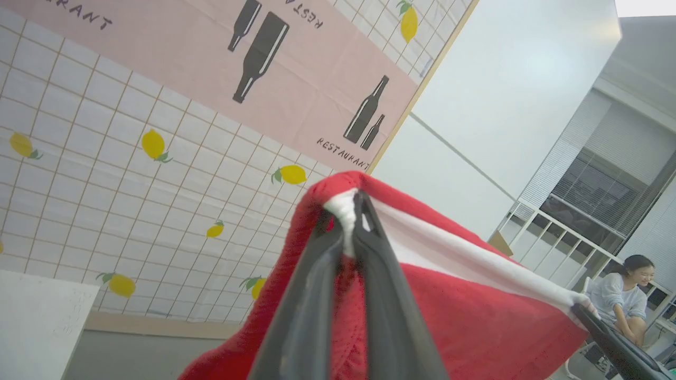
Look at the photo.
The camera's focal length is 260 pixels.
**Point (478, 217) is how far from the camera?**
1327 mm.

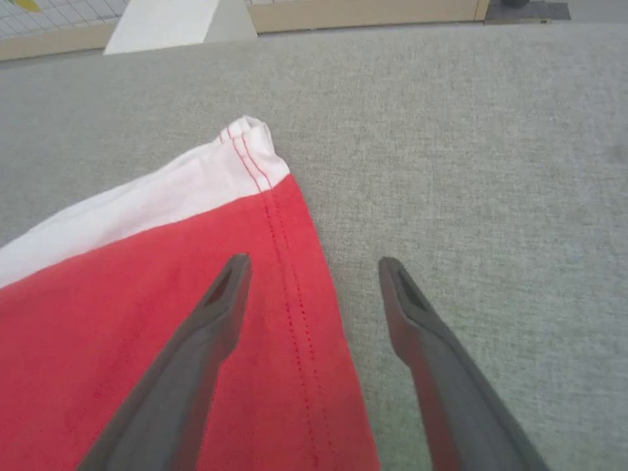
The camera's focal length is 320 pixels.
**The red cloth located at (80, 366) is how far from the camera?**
128 mm.

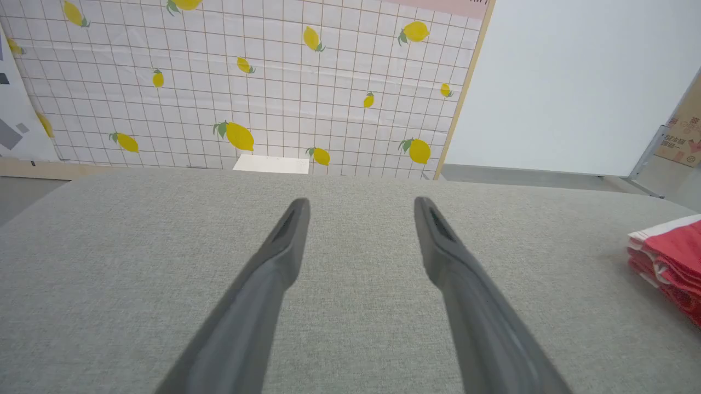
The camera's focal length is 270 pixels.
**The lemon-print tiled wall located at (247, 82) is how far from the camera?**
749 mm.

